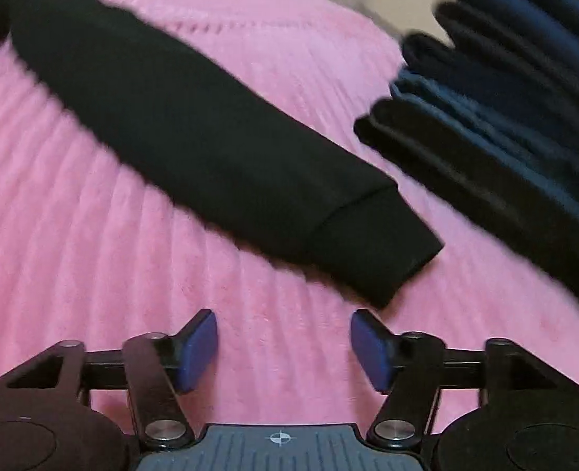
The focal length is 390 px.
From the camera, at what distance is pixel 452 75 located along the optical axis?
11.88 inches

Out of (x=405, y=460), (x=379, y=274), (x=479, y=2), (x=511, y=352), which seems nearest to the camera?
(x=405, y=460)

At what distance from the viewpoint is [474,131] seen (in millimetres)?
297

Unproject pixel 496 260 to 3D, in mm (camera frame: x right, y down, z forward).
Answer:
(176, 23, 294)

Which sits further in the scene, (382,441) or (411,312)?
(411,312)

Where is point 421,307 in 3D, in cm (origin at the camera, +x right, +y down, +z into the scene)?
(8.1, 4.4, 22.6)

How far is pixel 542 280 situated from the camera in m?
0.30

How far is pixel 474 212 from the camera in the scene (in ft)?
1.04

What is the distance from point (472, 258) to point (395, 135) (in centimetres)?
12.6

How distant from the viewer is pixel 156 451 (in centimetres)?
5.3

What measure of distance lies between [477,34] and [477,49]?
0.01 meters

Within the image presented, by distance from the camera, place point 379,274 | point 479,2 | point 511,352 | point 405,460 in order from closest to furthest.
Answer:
point 405,460
point 511,352
point 379,274
point 479,2

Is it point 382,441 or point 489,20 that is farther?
point 489,20

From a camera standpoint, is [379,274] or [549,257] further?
[549,257]

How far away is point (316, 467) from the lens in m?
0.05

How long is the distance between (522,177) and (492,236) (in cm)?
6.3

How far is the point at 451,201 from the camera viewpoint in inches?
12.78

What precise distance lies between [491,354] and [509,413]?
2.9 centimetres

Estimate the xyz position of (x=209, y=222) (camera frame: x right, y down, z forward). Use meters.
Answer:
(-0.046, -0.008, 0.219)

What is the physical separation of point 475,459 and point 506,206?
0.996ft

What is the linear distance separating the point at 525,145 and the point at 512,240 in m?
0.09

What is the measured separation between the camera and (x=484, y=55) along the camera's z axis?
0.921 ft

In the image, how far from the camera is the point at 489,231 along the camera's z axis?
1.034ft
